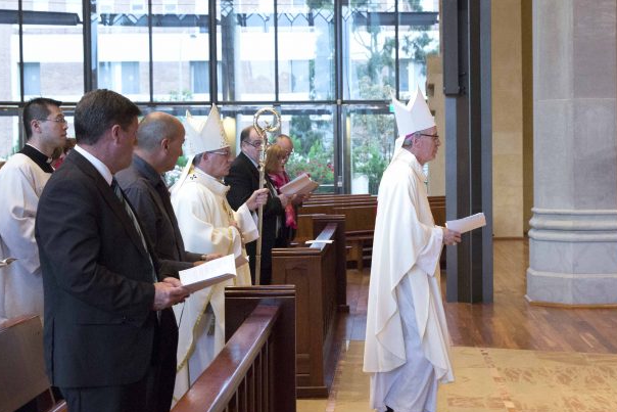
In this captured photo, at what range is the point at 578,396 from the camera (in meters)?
6.22

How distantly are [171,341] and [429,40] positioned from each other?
16291mm

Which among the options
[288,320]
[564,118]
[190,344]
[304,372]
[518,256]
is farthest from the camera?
[518,256]

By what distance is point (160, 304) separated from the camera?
3.12 m

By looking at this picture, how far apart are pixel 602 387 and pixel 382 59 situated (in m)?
13.1

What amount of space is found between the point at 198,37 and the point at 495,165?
596 cm

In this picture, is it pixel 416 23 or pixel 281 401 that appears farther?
pixel 416 23

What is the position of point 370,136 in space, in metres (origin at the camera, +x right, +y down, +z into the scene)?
(1.13, -1.27, 18.99)

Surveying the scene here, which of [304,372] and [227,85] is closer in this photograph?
[304,372]

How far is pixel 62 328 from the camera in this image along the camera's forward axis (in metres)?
3.09

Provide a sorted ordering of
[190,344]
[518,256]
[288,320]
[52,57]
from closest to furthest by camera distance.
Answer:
[288,320] < [190,344] < [518,256] < [52,57]

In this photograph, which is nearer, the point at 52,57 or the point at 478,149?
the point at 478,149

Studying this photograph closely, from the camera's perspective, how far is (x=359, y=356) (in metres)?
7.72

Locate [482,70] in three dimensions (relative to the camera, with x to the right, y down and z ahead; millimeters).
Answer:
(1742, -1360, 10287)

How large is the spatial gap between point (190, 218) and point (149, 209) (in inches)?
64.0

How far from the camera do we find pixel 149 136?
4.01 meters

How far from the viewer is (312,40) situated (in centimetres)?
1906

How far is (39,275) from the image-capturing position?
540cm

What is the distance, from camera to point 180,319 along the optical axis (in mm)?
5241

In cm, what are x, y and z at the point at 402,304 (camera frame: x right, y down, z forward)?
(49, 50, 531)

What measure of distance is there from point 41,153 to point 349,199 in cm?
1001

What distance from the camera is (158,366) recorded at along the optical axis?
3.31 m

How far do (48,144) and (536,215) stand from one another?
19.8 ft
